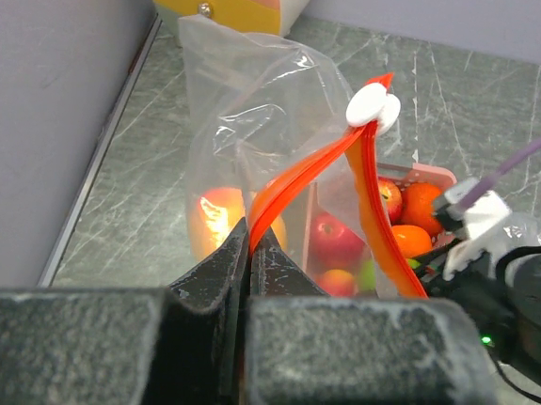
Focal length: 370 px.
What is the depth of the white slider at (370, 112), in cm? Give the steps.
True size ≈ 1.3 cm
Opposite edges: (359, 126), (387, 93)
Apparent size = √((387 − 359)² + (126 − 93)²) = 43 px
Distance from the camera = focal length × true size / apparent size = 370 × 1.3 / 43 = 11.2 cm
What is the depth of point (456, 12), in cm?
69.3
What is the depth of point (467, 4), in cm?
67.4
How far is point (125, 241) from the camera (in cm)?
52.1
